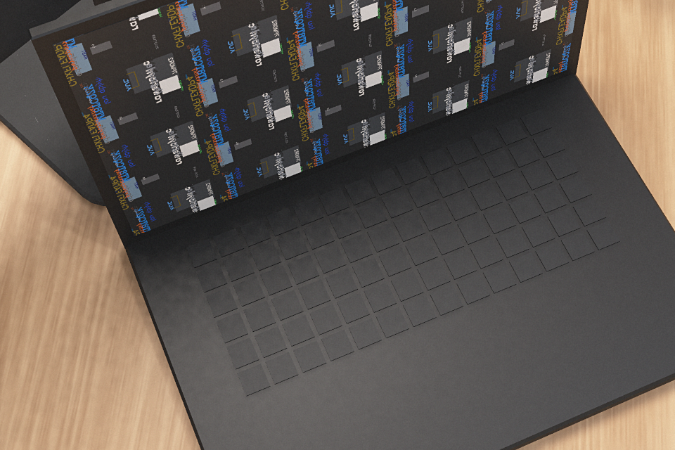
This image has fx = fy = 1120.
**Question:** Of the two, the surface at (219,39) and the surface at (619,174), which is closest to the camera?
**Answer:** In the comparison between the surface at (219,39) and the surface at (619,174), the closer to the camera is the surface at (219,39).

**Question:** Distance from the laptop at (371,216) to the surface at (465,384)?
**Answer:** Straight-line distance, the surface at (465,384) to the laptop at (371,216): 12.9cm.

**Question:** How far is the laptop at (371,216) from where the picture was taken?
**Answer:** In this image, the depth of the laptop at (371,216) is roughly 74.4cm.

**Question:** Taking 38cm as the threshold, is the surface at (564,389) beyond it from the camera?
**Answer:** yes

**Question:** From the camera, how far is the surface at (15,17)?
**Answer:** The camera is separated from the surface at (15,17) by 68.5cm.

